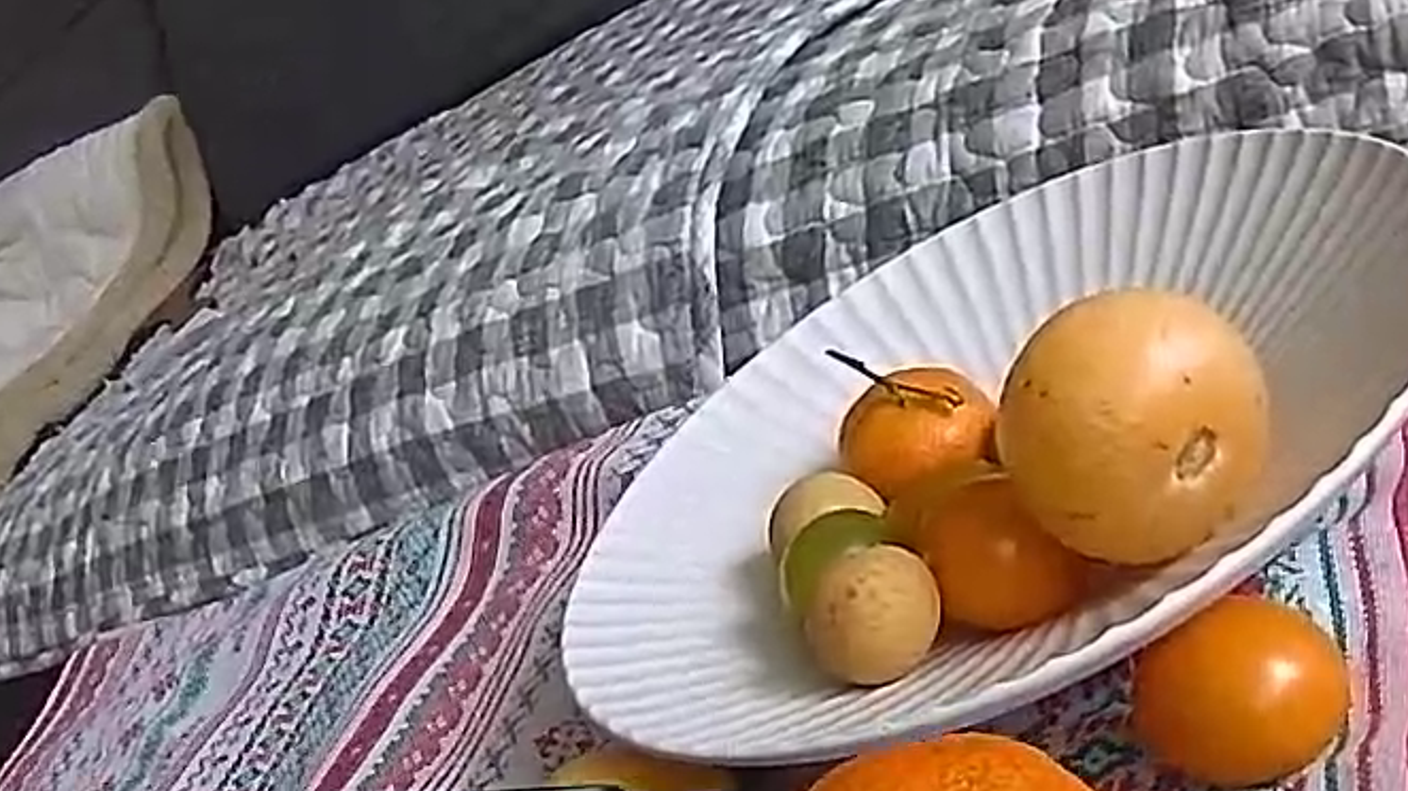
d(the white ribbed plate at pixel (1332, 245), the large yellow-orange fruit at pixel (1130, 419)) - 4 in
